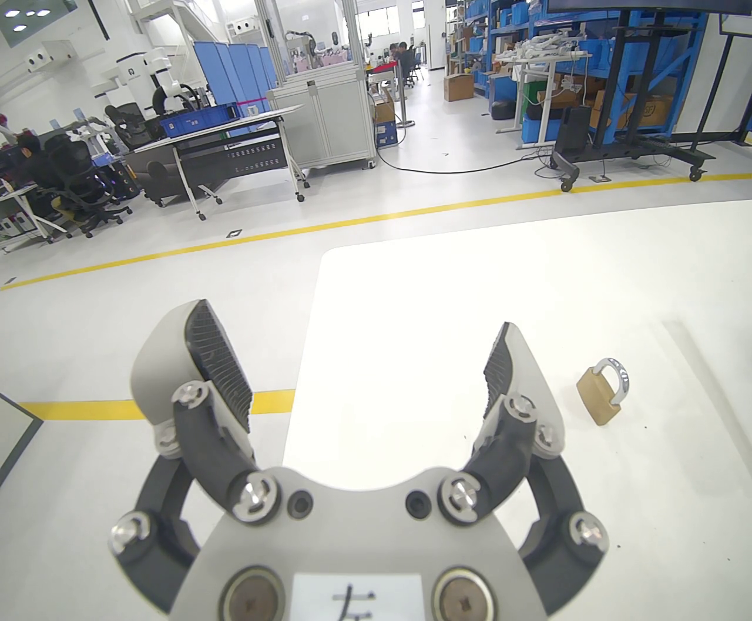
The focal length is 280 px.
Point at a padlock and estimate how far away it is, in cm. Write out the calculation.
Position in the image: (602, 396)
Opposite edges: (591, 367), (619, 410)
Span in the image = sqrt((619 - 591)^2 + (410 - 367)^2) = 51 px
Real span: about 4.2 cm
Distance = focal length * real span / span in the image = 280 * 4.2 / 51 = 23.1 cm
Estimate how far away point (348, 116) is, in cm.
279.1
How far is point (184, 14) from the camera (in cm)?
518.7
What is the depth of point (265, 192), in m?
3.026
